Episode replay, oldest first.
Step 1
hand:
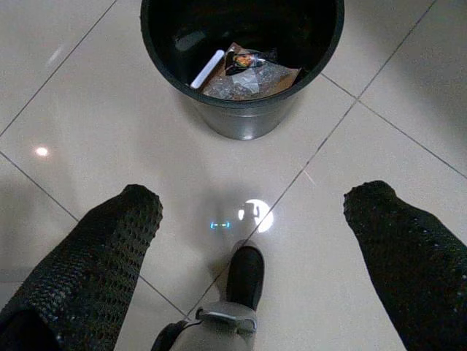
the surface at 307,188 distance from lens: 0.596m
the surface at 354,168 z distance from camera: 0.595m
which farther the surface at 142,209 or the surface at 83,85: the surface at 83,85
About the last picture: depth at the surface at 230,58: 0.567m
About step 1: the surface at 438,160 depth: 0.587m
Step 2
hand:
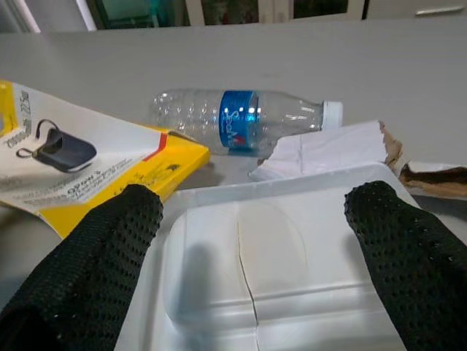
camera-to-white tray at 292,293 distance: 0.115m
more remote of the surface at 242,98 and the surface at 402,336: the surface at 242,98
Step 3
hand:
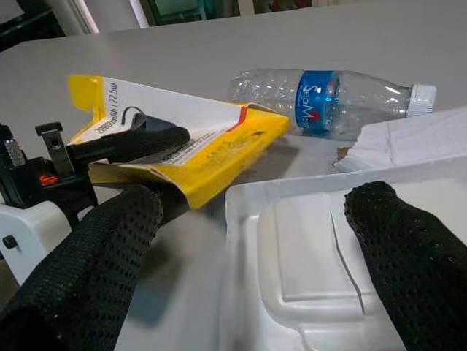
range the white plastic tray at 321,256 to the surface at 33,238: 0.120m
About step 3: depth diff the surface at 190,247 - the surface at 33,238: 0.061m
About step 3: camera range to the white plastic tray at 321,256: 0.129m
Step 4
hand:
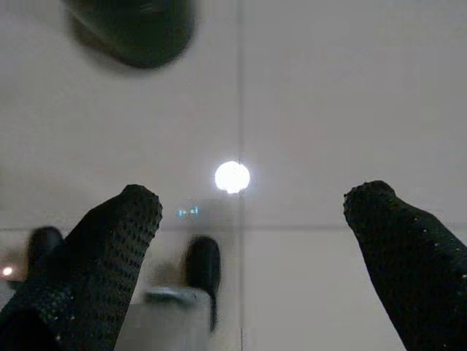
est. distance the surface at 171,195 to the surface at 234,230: 0.144m
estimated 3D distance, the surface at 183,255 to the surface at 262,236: 0.159m
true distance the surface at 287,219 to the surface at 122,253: 0.531m
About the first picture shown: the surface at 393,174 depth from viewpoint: 0.589m
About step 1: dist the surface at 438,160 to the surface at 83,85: 0.764m
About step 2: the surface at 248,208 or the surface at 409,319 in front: the surface at 409,319
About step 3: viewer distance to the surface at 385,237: 0.079m
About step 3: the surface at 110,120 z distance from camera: 0.243m
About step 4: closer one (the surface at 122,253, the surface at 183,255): the surface at 122,253
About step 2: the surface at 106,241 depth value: 0.066m
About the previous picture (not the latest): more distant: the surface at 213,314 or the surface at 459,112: the surface at 459,112
